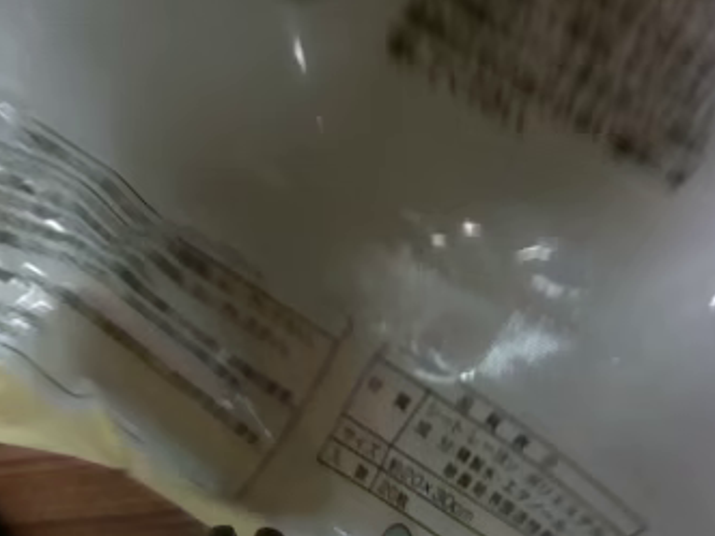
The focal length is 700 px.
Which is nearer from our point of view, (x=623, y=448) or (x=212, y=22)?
(x=212, y=22)

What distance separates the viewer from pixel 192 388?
0.424 ft

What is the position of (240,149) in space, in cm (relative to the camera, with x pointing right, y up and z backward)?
(-1.9, 1.9, -11.3)

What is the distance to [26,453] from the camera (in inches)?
5.71

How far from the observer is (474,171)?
0.11 metres

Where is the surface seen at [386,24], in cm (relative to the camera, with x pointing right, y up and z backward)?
(0.4, 3.5, -10.5)

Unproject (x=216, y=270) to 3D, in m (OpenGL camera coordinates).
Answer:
(-0.025, 0.000, -0.121)

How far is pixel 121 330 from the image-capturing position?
125mm

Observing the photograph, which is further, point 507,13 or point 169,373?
point 169,373

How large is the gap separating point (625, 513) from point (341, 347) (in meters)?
0.06

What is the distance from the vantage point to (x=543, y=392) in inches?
5.02

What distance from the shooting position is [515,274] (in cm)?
12.1

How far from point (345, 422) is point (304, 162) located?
0.05 metres

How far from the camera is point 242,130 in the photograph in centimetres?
11.1

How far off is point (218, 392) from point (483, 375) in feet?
0.16

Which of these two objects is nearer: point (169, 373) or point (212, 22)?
point (212, 22)

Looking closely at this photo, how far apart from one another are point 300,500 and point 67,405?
5.0 centimetres

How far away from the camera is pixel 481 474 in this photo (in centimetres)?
13.4

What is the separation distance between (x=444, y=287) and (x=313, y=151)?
1.26 inches

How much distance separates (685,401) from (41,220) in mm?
115

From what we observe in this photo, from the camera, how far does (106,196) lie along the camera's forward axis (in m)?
0.12
